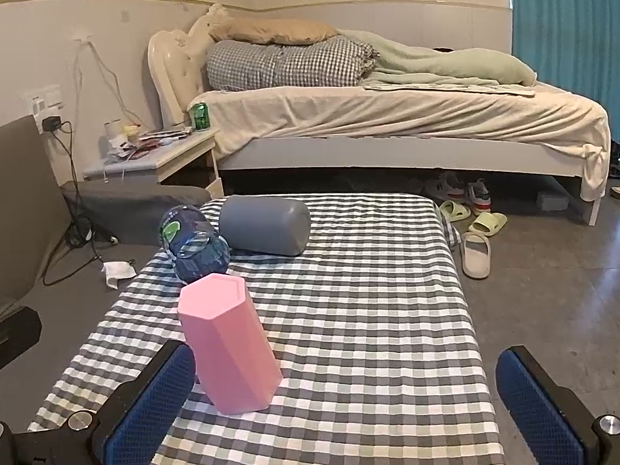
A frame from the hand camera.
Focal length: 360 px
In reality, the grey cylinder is 7 cm wide.
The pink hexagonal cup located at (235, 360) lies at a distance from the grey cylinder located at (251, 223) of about 23 cm.
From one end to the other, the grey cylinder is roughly 12 cm.
